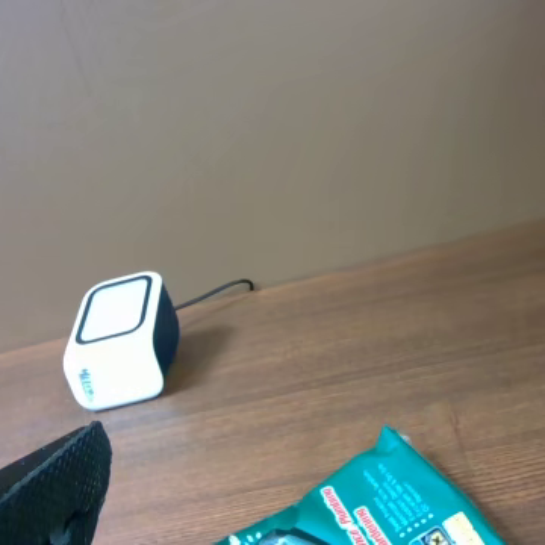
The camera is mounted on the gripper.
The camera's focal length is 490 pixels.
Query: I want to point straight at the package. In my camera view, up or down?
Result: down
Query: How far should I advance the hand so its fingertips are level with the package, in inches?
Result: 4.7 in
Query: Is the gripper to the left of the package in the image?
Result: yes
